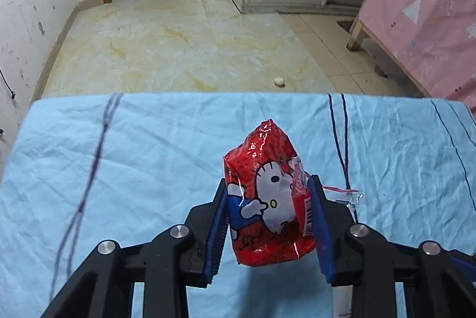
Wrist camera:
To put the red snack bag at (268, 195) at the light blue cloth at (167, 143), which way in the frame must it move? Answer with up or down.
up
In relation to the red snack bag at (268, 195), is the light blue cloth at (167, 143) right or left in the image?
left
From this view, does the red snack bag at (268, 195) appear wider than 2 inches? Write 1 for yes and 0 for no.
0
